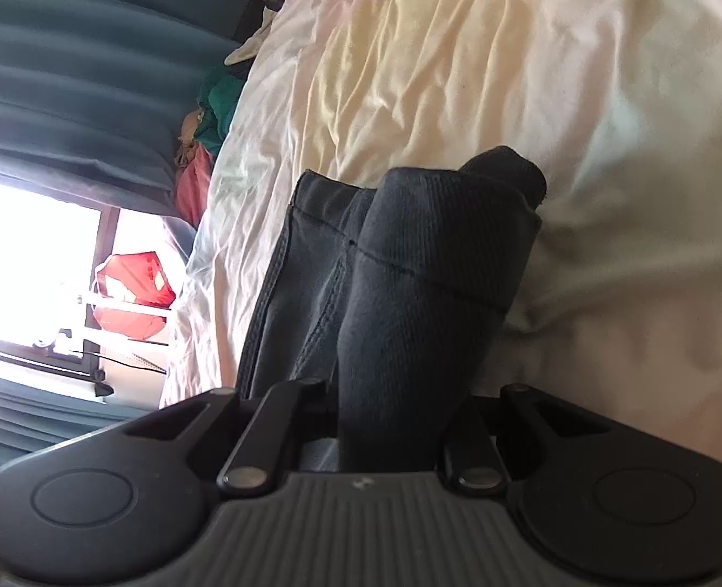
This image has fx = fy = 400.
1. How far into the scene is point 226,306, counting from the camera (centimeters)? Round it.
Depth: 44 cm.
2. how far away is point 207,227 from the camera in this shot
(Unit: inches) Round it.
The depth is 23 in.
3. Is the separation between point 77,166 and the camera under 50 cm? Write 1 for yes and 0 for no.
0
